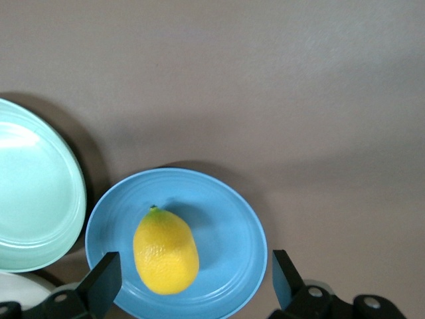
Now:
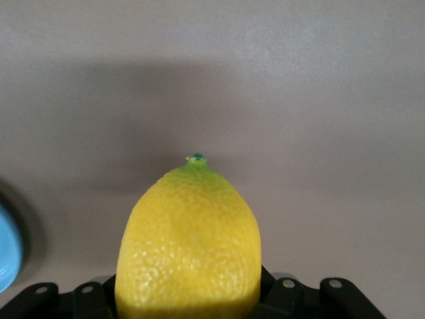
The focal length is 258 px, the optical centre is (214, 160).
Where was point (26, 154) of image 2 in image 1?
[262, 131]
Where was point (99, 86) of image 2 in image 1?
[353, 23]
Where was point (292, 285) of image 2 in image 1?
on the gripper
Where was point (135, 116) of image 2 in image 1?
[397, 50]
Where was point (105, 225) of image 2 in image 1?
[354, 200]
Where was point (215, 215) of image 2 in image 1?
moved
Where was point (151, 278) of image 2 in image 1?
moved
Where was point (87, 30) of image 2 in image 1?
out of view
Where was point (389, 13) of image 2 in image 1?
out of view
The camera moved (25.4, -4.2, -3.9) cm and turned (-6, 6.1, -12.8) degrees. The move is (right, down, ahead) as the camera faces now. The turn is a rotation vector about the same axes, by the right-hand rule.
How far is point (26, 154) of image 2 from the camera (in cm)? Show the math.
Match in image 1: (262, 131)
Lens distortion: small
Without the rotation = (262, 131) rotated by (6, -6.1, 12.8) degrees = (243, 112)
Shift in x = 243 - 26 = 217 px
Pixels from centre = 243 - 214 = 29 px
Depth = (focal length × move right - pixels from centre × move ahead) / shift = (258 × 25.4 - 29 × (-3.9)) / 217 = (6553.2 - (-113.1)) / 217 = 6666.3 / 217 = 30.7 cm
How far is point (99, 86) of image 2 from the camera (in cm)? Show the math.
Match in image 1: (353, 23)
Lens distortion: small
Without the rotation = (353, 23) rotated by (6, -6.1, 12.8) degrees = (355, 28)
Shift in x = 355 - 99 = 256 px
Pixels from centre = 355 - 214 = 141 px
Depth = (focal length × move right - pixels from centre × move ahead) / shift = (258 × 25.4 - 141 × (-3.9)) / 256 = (6553.2 - (-549.9)) / 256 = 7103.1 / 256 = 27.7 cm
